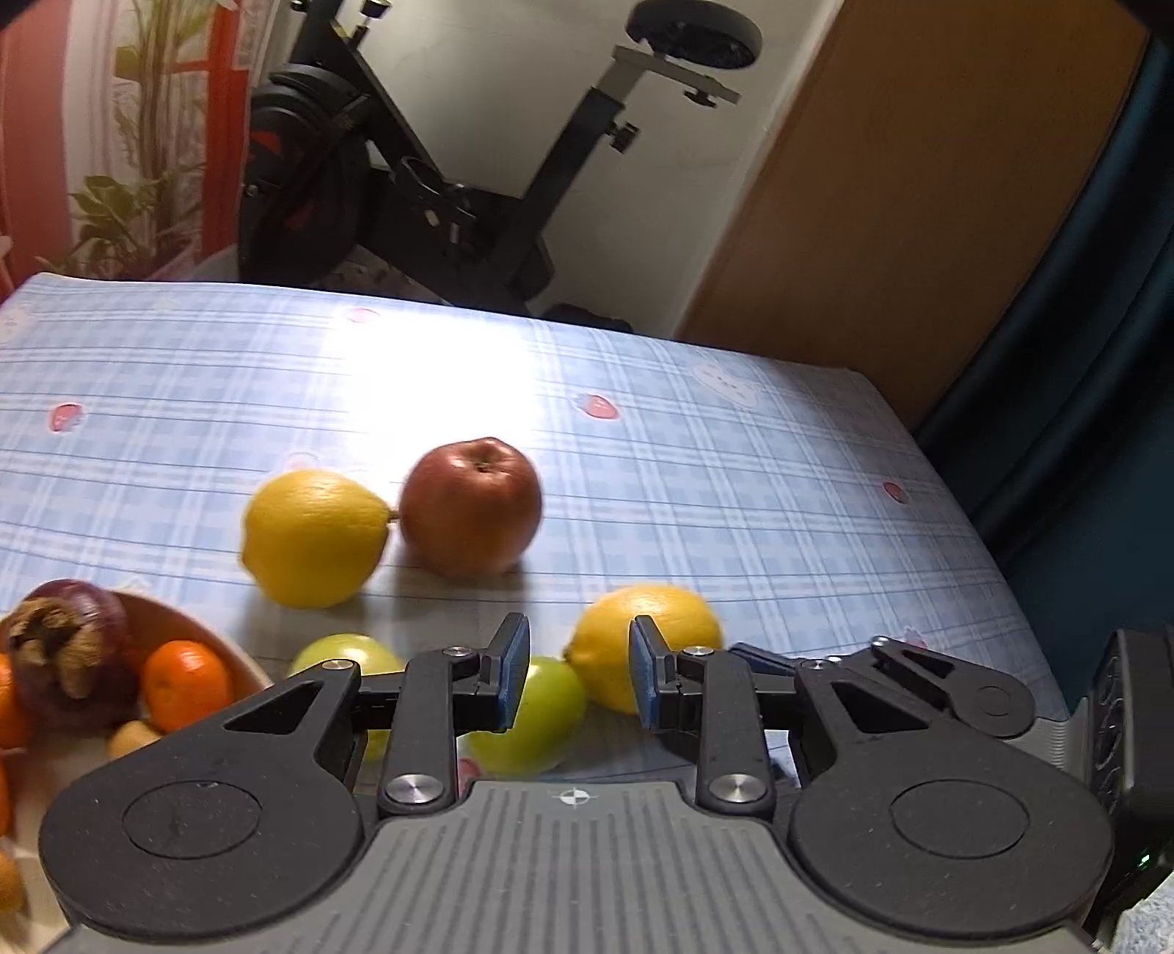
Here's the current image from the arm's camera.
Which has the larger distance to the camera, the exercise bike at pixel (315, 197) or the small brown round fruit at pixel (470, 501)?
The exercise bike
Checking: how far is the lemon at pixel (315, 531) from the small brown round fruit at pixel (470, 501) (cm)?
6.2 cm
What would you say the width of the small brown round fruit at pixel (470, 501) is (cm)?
6.0 cm
